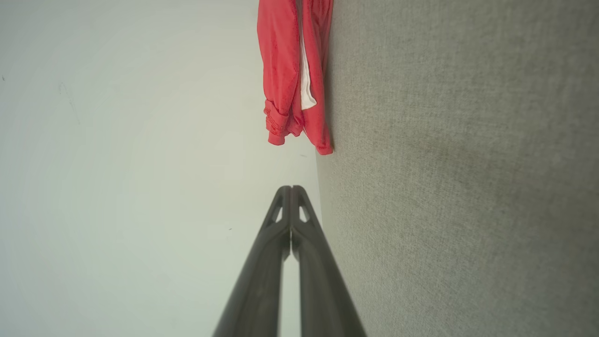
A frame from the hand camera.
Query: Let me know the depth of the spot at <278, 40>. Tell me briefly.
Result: About 8.8in from the camera.
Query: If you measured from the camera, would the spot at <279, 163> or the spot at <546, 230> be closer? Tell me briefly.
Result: The spot at <546, 230> is closer to the camera.
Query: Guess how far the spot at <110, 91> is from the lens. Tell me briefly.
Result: Maybe 18.0in.
